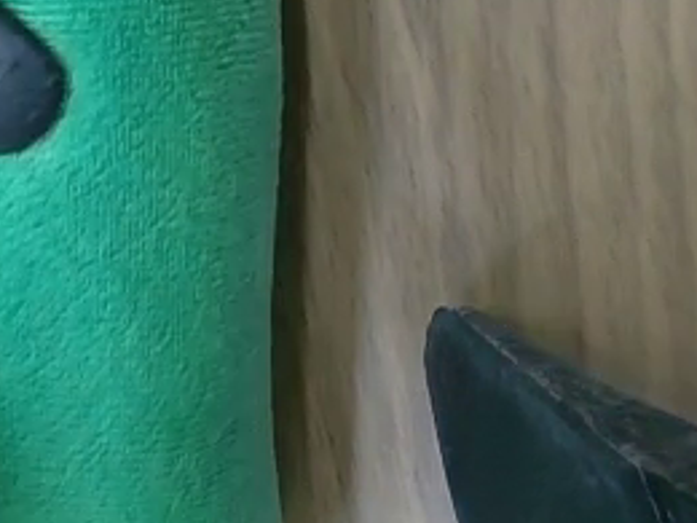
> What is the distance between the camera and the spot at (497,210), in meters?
around 0.151 meters
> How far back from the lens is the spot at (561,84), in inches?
around 5.6 inches
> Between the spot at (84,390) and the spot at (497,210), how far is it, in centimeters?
around 6.2 centimeters
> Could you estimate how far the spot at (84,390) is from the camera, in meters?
around 0.128 meters
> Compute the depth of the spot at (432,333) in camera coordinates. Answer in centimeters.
around 15.6 centimeters
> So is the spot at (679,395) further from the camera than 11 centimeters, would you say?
yes
